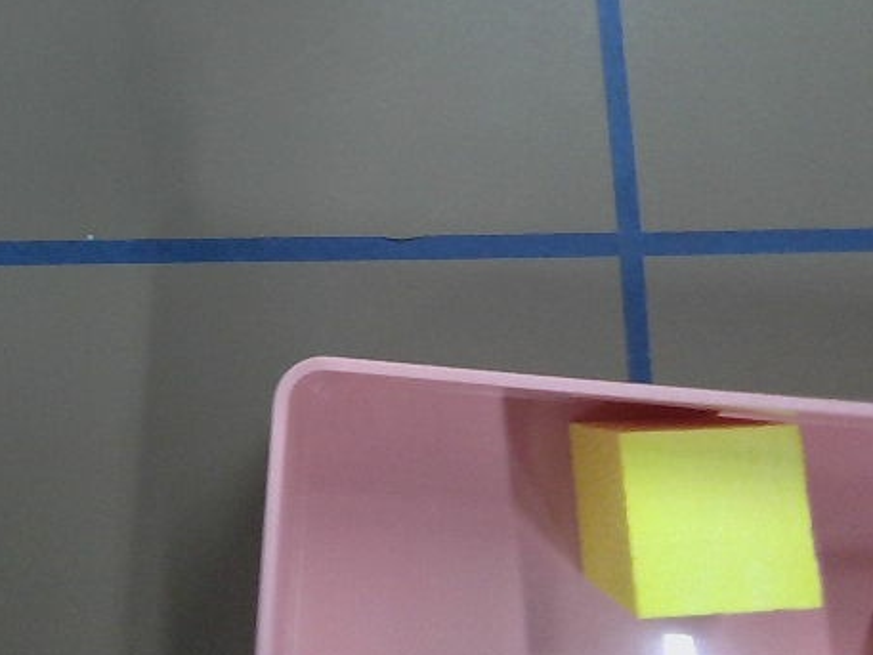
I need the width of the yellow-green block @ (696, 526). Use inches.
It's about 3 inches across.

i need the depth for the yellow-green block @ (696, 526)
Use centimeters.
The depth is 30 centimeters.

